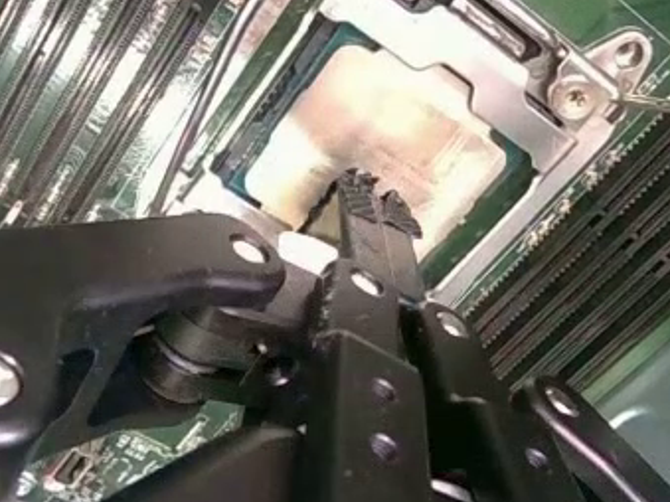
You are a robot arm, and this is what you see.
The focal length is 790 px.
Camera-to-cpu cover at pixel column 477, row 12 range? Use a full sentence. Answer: The cpu cover at pixel column 477, row 12 sits 15.0 cm from the camera.
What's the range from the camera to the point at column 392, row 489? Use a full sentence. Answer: Measured from the camera, the point at column 392, row 489 is 7.7 cm away.
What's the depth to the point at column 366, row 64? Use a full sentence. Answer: In this image, the depth of the point at column 366, row 64 is roughly 15.1 cm.
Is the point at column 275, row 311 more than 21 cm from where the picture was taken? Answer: No.
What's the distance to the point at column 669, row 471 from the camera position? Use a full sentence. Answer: As far as I can tell, the point at column 669, row 471 is 17.9 cm from the camera.
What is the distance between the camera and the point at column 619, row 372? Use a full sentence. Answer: The distance between the lens and the point at column 619, row 372 is 19.9 cm.
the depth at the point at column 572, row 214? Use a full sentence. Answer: The point at column 572, row 214 lies at roughly 17.7 cm from the camera.
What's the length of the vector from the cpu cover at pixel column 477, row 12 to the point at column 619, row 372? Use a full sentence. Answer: The Euclidean distance from the cpu cover at pixel column 477, row 12 to the point at column 619, row 372 measures 10.1 cm.
